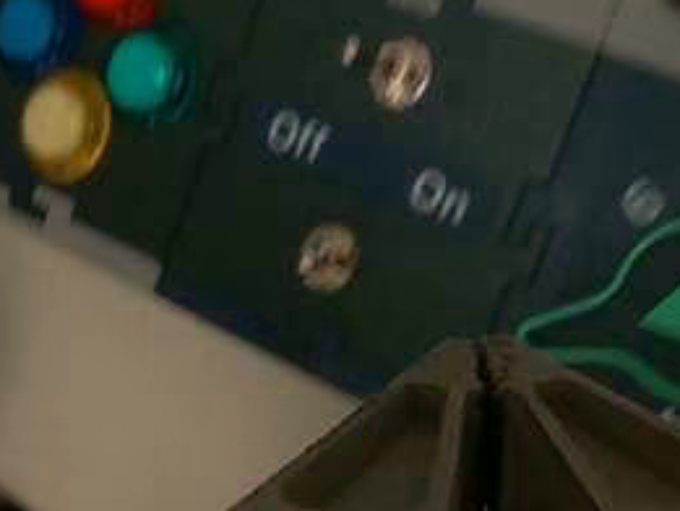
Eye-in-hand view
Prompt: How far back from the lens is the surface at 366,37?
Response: Close to 11.9 inches.

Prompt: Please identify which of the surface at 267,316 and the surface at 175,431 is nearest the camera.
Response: It's the surface at 267,316.

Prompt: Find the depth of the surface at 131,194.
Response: It's about 13.2 inches away.

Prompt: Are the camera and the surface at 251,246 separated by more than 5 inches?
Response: Yep.

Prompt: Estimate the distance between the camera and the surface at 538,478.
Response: The depth is 4.2 inches.

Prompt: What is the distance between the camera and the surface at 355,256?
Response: I'd estimate 11.9 inches.

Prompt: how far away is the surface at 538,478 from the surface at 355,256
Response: Roughly 7.7 inches in a straight line.

